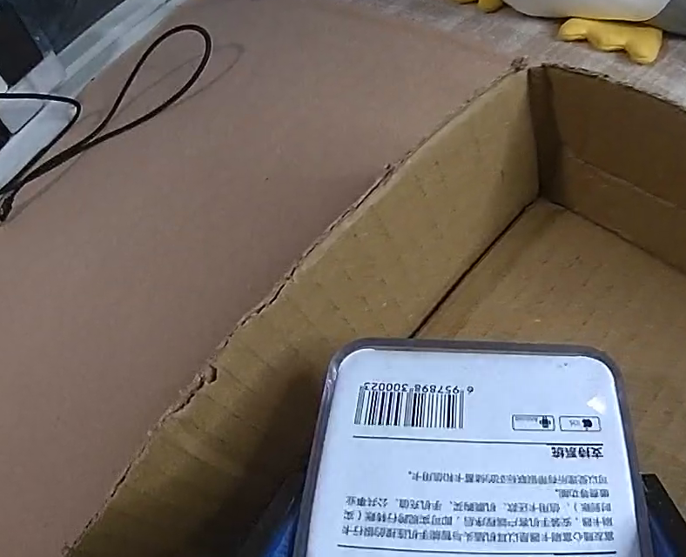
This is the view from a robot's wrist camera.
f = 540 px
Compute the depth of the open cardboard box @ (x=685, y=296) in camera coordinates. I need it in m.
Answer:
0.150 m.
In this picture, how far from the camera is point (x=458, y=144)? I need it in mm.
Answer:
150 mm.
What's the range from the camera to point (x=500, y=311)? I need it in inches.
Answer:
6.7 in.
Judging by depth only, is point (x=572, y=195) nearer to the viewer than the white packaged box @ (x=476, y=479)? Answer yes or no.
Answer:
No.
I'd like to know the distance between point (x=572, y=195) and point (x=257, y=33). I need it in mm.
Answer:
278 mm.
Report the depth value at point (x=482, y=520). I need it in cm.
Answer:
8.4 cm.
